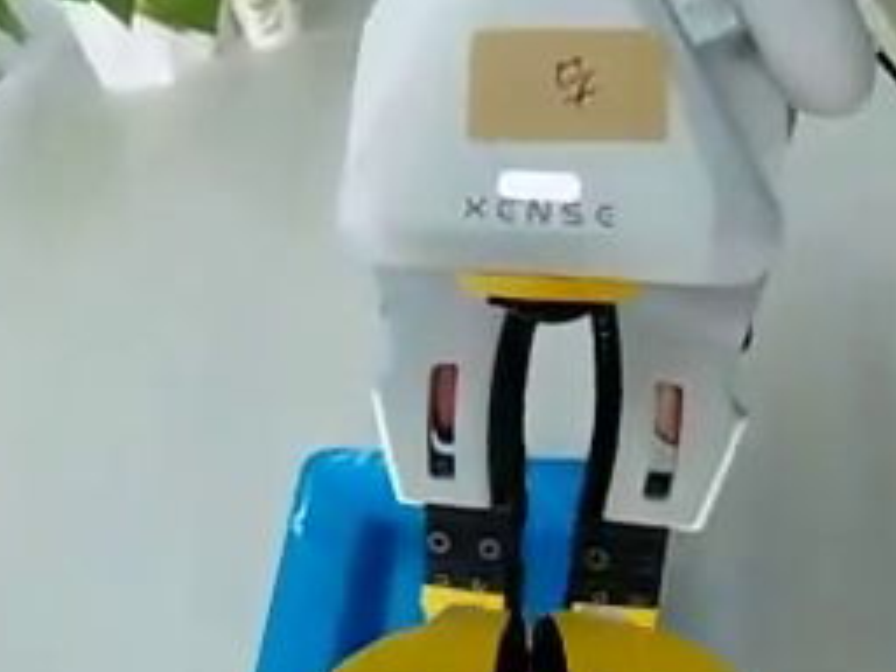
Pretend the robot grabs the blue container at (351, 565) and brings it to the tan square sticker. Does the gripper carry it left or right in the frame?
right
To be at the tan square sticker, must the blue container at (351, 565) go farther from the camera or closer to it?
closer
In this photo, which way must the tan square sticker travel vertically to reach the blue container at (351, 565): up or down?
down
